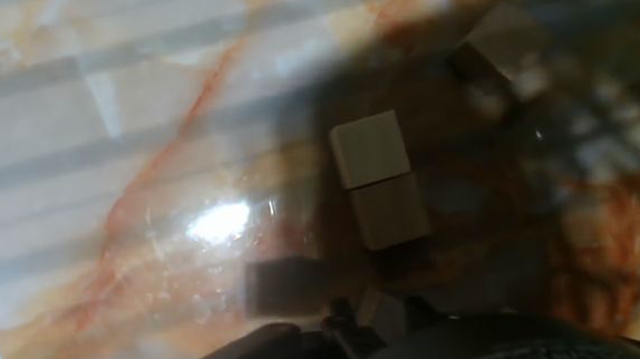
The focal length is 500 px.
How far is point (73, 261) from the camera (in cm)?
25.8
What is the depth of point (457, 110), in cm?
26.5
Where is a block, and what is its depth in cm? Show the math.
Pixel: (367, 141)
Edges: (360, 119), (378, 180)
Size in pixels = sqrt((378 - 360)^2 + (180 - 119)^2) = 64 px
Real size ≈ 3.0 cm
Depth = focal length * real size / size in pixels = 500 * 3.0 / 64 = 23.4 cm
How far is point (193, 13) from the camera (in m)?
0.262
